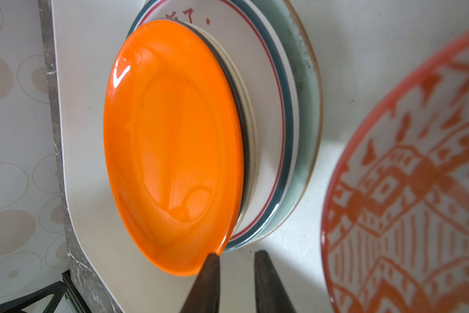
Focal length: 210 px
For the fingers to line up with the pale teal plate at pixel (303,67), the hand should shift 0.036 m right.
The horizontal and vertical correction to target the red-white patterned bowl at pixel (437,186) is 0.071 m right and 0.043 m up.
The end effector points straight at the plain orange plate at pixel (172,147) after shifting 0.046 m left and 0.016 m up.
In the gripper's forward direction, the gap from the tips to the plain orange plate at pixel (172,147) measures 0.076 m.
